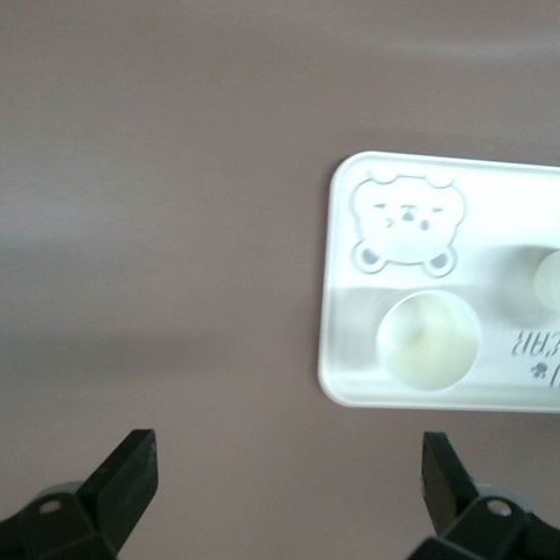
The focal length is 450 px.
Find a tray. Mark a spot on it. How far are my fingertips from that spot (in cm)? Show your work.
Where the fingertips would meet: pixel (289, 456), depth ~ 16.4 cm
Tray: pixel (501, 209), depth ~ 40.3 cm
Forward = object depth - fingertip depth = 40.3 - 16.4 = 23.9 cm
Right of the fingertips ~ 17.5 cm
Down from the fingertips ~ -13.0 cm
Straight-line distance = sqrt(forward**2 + right**2 + down**2) = sqrt(23.9**2 + 17.5**2 + (-13.0)**2) = 32.3 cm
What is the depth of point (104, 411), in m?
0.40
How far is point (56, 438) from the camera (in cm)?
39.9
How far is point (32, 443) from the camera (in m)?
0.40
